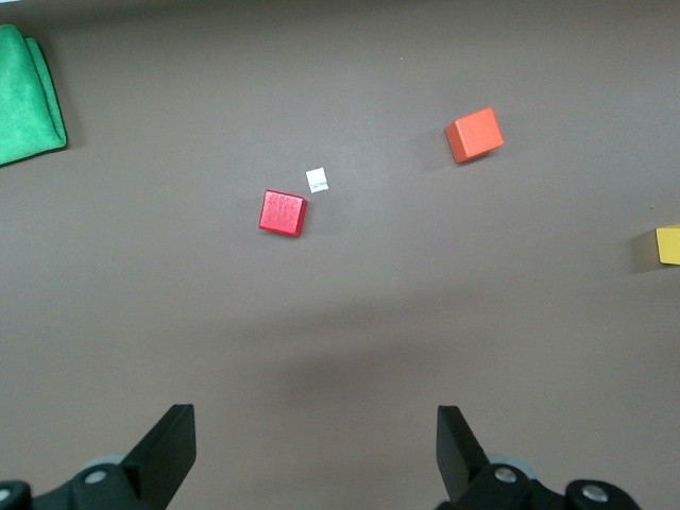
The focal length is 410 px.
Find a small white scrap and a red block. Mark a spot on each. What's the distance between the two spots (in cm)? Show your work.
Small white scrap: at (317, 181), depth ≈ 55.7 cm
Red block: at (282, 217), depth ≈ 51.2 cm
Offset across the image ≈ 6.7 cm
Depth offset = 55.7 - 51.2 = 4.5 cm
Distance = √(offset across the image² + depth offset²) = √(6.7² + 4.5²) = 8.1 cm
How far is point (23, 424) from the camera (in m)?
0.575
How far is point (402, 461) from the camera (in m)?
0.587
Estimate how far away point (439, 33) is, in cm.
54.5
